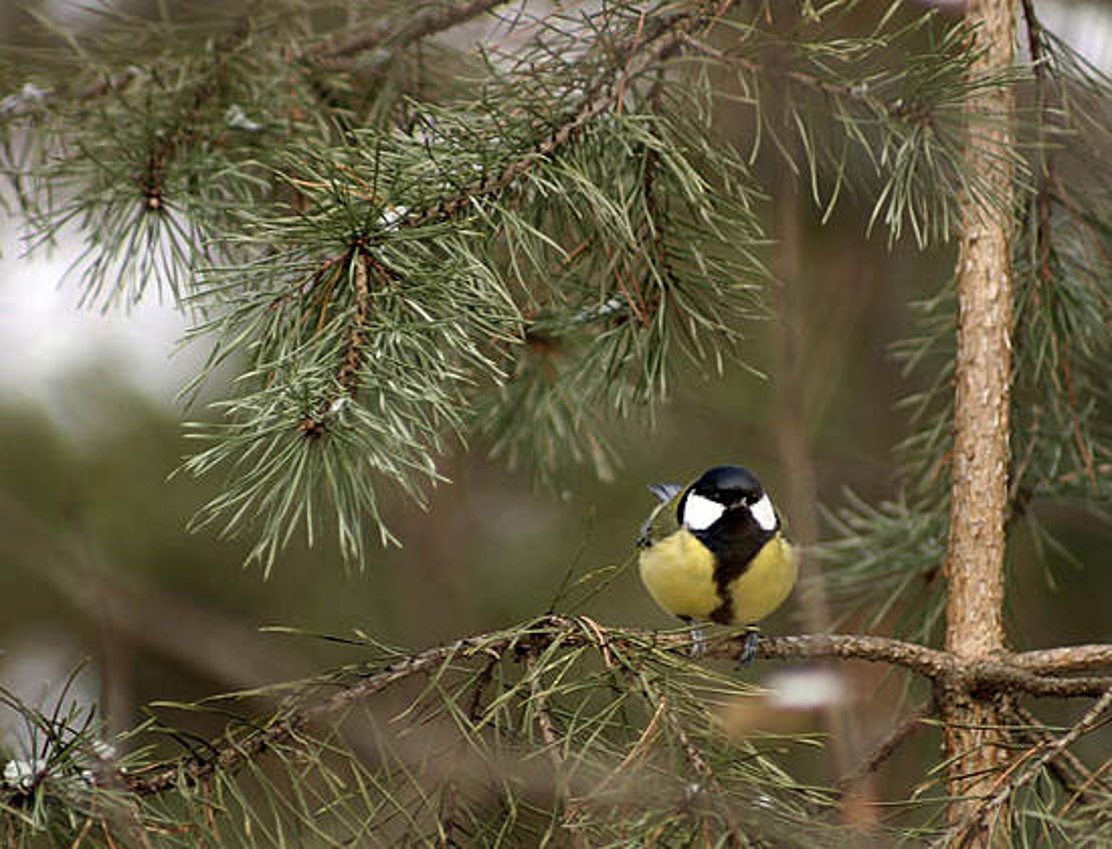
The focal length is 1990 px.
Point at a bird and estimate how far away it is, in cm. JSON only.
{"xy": [716, 552], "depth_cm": 78.5}
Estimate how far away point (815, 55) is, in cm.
63.8
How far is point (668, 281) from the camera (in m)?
0.685
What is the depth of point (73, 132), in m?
0.746
